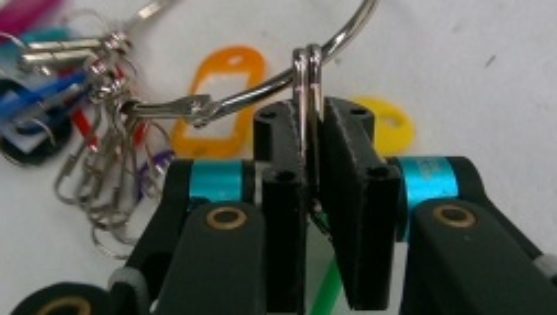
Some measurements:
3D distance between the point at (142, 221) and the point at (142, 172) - 0.5 in.
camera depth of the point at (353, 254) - 3.3 in.
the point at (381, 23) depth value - 6.0 in.
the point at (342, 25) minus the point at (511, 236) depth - 3.2 in.
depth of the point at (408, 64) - 5.7 in.
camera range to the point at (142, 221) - 5.4 in.
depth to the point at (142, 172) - 5.5 in.
